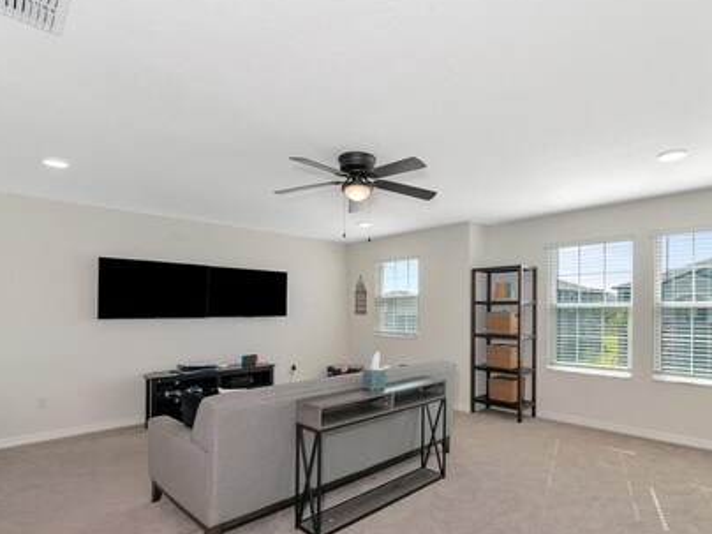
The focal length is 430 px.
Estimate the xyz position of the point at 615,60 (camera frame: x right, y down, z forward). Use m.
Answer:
(1.26, -0.98, 2.07)

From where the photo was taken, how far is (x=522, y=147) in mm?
3178

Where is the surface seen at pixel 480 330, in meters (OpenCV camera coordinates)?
(1.71, 0.88, 5.67)

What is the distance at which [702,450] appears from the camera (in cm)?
378

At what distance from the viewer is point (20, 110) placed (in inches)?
113

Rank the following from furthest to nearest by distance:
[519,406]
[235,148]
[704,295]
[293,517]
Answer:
1. [519,406]
2. [704,295]
3. [235,148]
4. [293,517]

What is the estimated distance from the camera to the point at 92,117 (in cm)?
293

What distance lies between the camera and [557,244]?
5.20 meters

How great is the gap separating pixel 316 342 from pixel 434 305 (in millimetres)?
2153

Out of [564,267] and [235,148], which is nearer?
[235,148]

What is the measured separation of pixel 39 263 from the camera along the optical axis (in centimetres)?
486

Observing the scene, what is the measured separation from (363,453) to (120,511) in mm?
1697

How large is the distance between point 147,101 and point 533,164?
2.79 meters

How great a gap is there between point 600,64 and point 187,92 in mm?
2157

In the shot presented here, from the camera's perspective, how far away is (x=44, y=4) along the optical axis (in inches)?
74.1

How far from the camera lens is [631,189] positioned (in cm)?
411

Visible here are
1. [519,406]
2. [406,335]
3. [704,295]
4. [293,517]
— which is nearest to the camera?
[293,517]

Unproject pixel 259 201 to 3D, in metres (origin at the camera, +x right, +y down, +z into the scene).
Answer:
(-1.02, -0.69, 4.93)

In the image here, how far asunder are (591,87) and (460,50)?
83 cm

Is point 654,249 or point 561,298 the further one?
point 561,298

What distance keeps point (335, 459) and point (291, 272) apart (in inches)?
167

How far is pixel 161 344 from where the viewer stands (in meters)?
5.55
